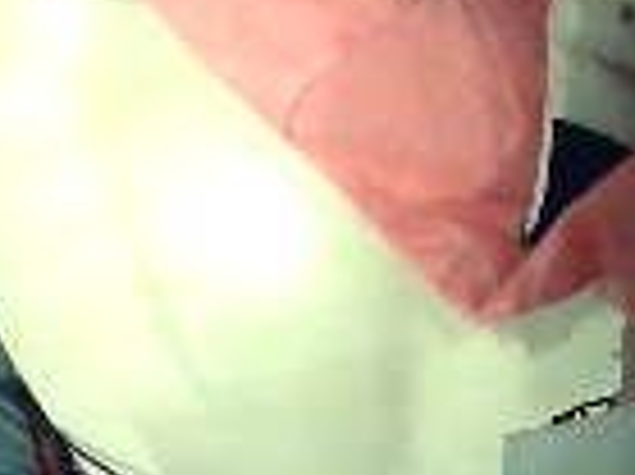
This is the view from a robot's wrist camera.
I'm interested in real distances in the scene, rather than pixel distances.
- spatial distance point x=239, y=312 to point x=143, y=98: 119 mm
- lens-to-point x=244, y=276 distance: 167 mm
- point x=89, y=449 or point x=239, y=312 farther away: Point x=89, y=449
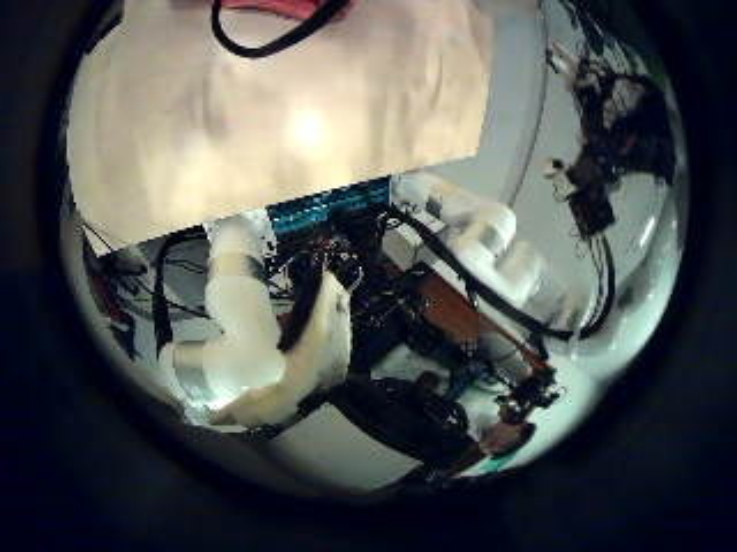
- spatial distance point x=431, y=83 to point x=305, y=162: 338 mm
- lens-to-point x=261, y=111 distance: 214 mm
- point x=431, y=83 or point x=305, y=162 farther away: Point x=431, y=83
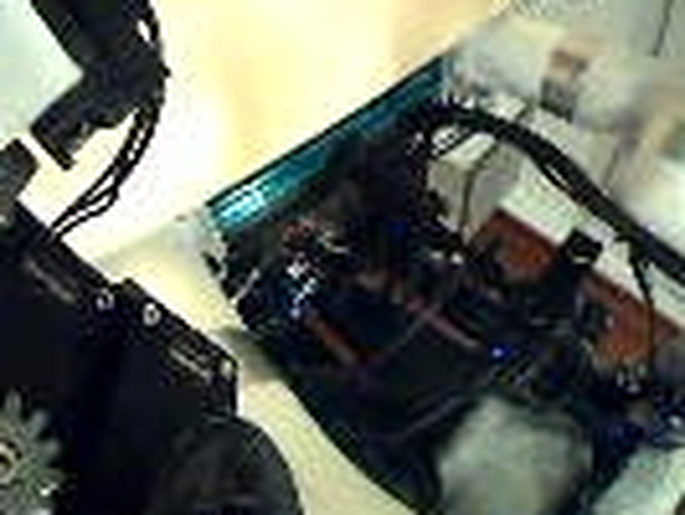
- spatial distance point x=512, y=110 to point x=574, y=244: 1128 mm
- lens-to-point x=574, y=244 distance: 311 mm
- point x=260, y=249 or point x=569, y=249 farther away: Point x=260, y=249
